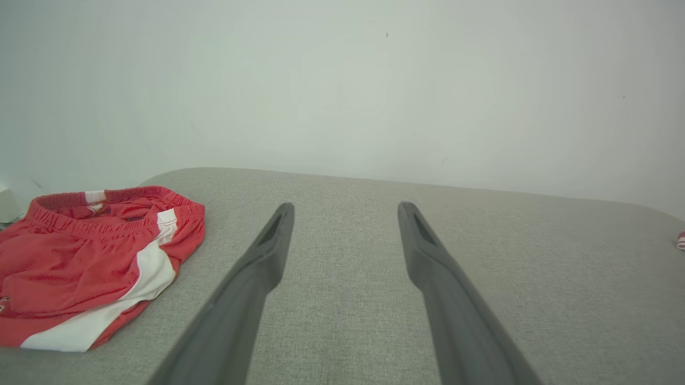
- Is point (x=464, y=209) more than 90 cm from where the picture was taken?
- no
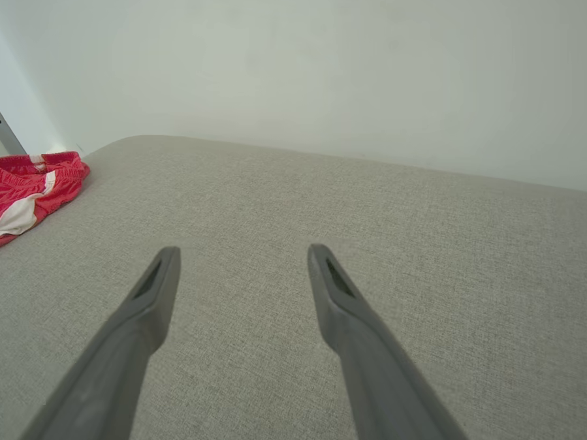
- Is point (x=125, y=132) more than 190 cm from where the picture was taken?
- no
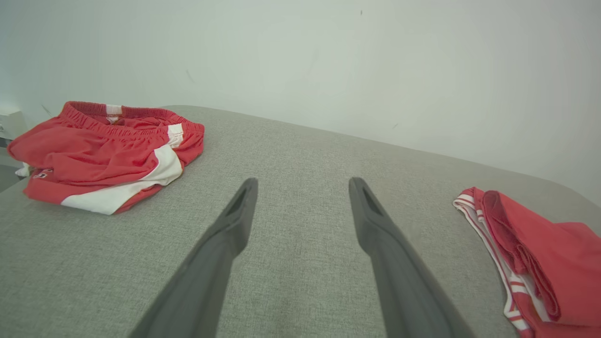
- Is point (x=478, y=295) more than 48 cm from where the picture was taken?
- no
